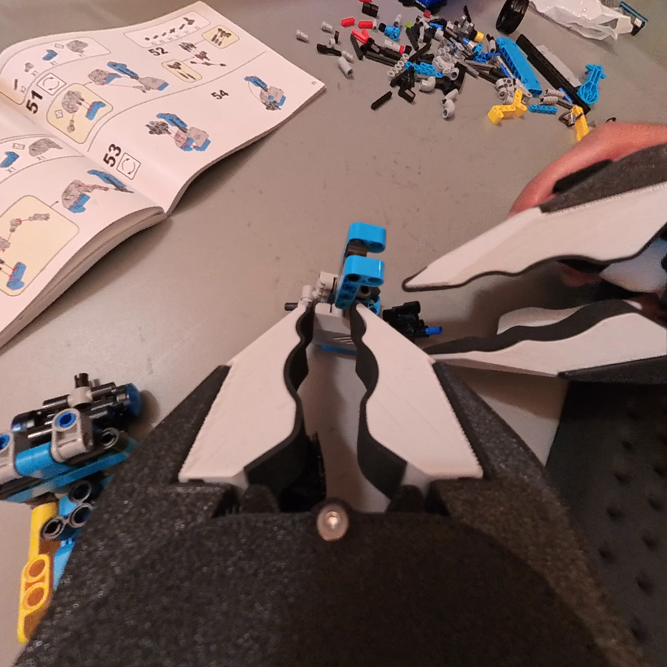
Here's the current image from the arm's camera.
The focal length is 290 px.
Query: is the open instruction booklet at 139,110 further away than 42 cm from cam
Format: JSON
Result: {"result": false}
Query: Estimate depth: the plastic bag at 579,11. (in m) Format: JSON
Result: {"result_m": 0.40}
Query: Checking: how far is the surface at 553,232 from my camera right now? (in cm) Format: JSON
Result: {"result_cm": 12}
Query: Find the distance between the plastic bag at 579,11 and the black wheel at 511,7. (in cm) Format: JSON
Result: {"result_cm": 16}
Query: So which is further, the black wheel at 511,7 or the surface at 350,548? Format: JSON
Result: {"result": "black wheel at 511,7"}
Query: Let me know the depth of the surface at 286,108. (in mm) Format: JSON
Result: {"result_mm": 226}
